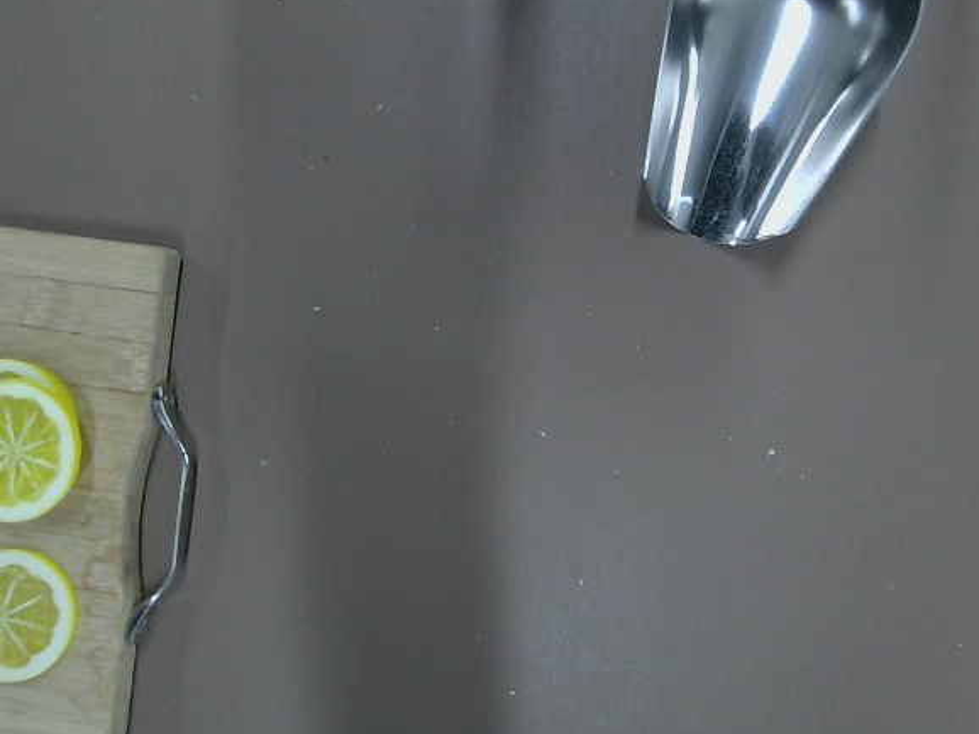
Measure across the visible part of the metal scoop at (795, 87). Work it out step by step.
True size ≈ 9.2 cm
Opposite edges: (659, 63), (878, 102)
Apparent size = sqrt((878 - 659)^2 + (102 - 63)^2) = 222 px
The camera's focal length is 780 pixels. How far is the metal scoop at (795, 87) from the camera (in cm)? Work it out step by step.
Depth = focal length * true size / apparent size = 780 * 9.2 / 222 = 32.3 cm
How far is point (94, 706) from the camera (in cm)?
34.9
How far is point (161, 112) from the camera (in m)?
0.36
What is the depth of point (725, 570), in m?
0.35
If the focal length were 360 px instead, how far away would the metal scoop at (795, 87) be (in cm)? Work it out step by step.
Depth = focal length * true size / apparent size = 360 * 9.2 / 222 = 14.9 cm
